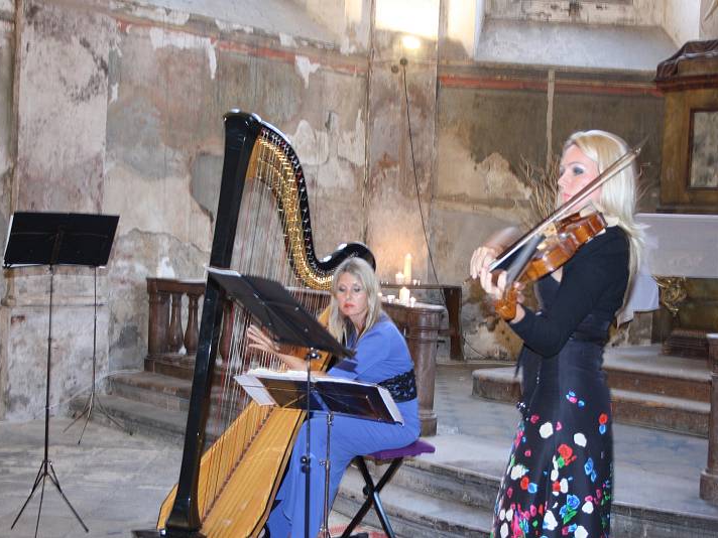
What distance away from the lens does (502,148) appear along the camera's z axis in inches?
412

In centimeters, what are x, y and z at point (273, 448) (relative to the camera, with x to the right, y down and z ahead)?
(-33, 70, 399)

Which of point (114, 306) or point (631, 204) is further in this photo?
point (114, 306)

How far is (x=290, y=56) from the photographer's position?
9.68m

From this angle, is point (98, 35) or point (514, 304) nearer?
point (514, 304)

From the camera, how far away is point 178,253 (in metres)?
9.00

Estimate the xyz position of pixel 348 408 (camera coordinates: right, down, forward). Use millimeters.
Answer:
(-38, 501, 3651)

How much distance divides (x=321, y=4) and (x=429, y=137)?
1.71 metres

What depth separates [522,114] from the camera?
10457 millimetres

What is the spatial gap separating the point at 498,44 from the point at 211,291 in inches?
302

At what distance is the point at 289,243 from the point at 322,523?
124cm

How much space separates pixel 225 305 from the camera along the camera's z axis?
376 cm

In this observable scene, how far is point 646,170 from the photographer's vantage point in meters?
10.2

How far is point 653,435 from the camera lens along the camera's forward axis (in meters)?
6.32

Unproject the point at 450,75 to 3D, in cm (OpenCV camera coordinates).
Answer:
(93, -198, 1038)

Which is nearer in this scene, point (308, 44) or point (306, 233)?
point (306, 233)

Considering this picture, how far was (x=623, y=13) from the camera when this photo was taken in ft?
35.7

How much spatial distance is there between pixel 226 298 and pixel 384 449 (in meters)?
1.02

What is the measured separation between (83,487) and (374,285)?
8.28ft

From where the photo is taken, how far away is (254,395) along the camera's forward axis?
149 inches

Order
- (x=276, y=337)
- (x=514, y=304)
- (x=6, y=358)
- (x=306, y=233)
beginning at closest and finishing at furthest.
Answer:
(x=514, y=304) < (x=276, y=337) < (x=306, y=233) < (x=6, y=358)

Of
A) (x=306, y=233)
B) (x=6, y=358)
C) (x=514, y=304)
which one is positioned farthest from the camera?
(x=6, y=358)

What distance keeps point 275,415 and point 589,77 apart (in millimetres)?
7178
